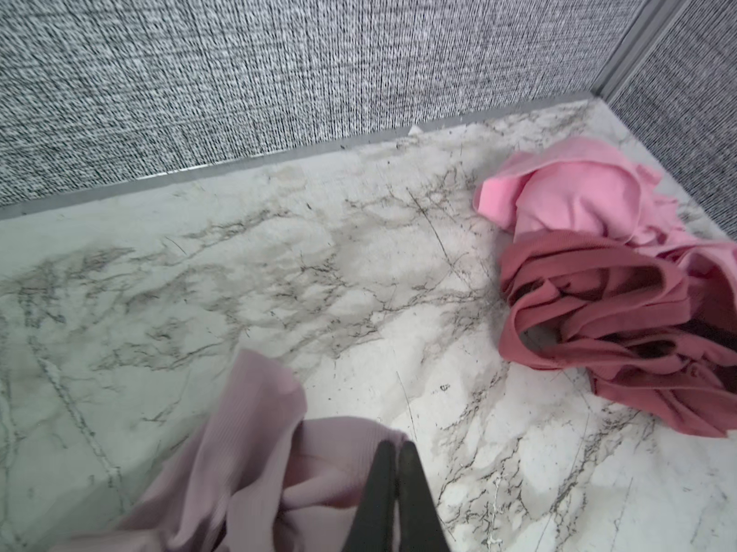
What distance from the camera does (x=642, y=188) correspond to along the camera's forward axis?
0.239 meters

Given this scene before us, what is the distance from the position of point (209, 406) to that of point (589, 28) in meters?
0.633

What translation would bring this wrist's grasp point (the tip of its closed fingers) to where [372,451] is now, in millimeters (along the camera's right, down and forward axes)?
(-5, 3, 11)

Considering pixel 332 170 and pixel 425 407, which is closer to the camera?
pixel 425 407

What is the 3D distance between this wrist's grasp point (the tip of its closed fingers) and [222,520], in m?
0.103

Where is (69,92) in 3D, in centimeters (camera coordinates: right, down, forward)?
(-25.2, -14.6, 28.8)

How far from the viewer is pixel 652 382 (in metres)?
0.222

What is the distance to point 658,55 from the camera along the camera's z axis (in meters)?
0.444

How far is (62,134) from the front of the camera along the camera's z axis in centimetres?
30.8

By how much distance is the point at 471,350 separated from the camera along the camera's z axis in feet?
0.921

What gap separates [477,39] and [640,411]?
1.395 ft

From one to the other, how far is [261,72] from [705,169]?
0.621 metres

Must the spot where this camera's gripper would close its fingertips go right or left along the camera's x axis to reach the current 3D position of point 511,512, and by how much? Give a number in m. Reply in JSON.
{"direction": "right", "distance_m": 0.104}

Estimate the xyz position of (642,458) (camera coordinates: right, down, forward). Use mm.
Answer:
(241, 150, 249)

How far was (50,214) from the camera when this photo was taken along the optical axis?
311 mm

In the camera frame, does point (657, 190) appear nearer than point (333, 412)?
No

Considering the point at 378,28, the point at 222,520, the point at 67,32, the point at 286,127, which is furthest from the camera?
the point at 286,127

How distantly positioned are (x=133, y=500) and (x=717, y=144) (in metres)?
0.757

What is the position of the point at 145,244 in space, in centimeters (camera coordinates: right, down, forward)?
(-20.5, -2.7, 30.4)

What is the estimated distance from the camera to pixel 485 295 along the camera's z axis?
30.7 centimetres

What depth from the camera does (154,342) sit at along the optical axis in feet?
0.872

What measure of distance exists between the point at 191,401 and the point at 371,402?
0.456 ft

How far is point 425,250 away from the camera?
32.5 centimetres

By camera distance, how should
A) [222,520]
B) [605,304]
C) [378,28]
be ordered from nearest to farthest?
[222,520], [605,304], [378,28]

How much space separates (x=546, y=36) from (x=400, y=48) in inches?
8.66

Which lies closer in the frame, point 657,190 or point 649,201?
point 649,201

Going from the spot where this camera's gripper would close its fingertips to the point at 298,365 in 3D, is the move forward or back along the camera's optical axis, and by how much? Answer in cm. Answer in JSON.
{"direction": "forward", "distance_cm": 17.2}
